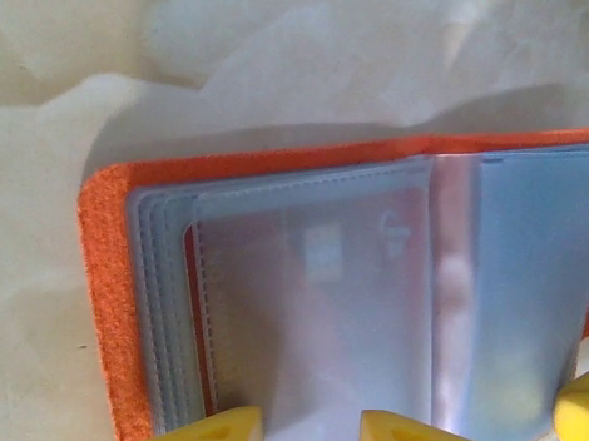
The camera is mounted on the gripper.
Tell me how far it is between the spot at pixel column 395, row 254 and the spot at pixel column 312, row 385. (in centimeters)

3.3 centimeters

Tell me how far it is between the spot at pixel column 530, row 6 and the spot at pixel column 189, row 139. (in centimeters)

10.7 centimeters

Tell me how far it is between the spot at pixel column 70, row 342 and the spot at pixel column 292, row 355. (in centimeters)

4.0 centimeters

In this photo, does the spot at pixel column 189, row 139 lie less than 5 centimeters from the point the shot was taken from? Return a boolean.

false

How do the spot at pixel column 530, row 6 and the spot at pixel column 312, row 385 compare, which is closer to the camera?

the spot at pixel column 312, row 385

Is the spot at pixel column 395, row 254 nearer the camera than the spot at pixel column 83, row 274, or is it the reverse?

the spot at pixel column 83, row 274

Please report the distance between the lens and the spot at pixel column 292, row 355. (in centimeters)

9.5 centimeters

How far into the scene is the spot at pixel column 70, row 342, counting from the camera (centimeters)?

8.3 centimeters

